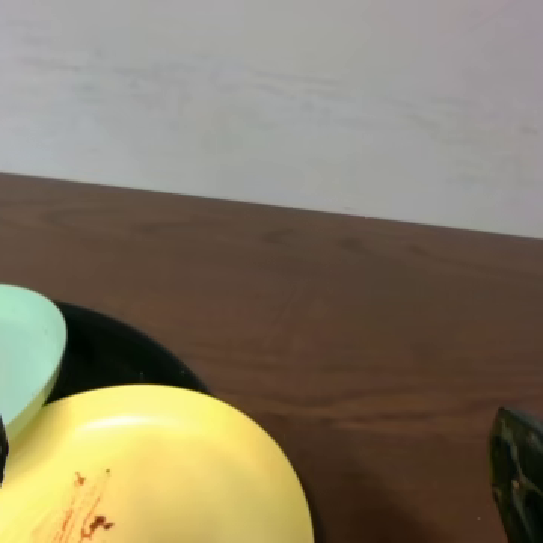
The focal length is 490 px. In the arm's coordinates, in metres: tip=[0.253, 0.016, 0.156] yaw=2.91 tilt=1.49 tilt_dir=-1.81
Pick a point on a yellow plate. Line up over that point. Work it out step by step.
Yellow plate: pixel (145, 465)
Spot straight below the gripper: below the image
Offset right in the image ≈ -0.042 m
Offset up in the image ≈ 0.110 m
Image right, in the arm's axes = (cos(yaw), sin(yaw)) = (cos(2.91), sin(2.91)) = (-0.973, 0.230)
Image up, in the arm's axes = (-sin(yaw), cos(yaw)) = (-0.230, -0.973)
Move = offset right * image right + offset up * image up = -0.042 * (-0.973, 0.230) + 0.110 * (-0.230, -0.973) = (0.016, -0.117) m
Goal = tip + move = (0.253, 0.016) + (0.016, -0.117) = (0.269, -0.101) m
Length of the move = sqrt(0.016^2 + (-0.117)^2) = 0.118 m
Lined up before moving (within 0.02 m)? 0.118 >= 0.02, so no
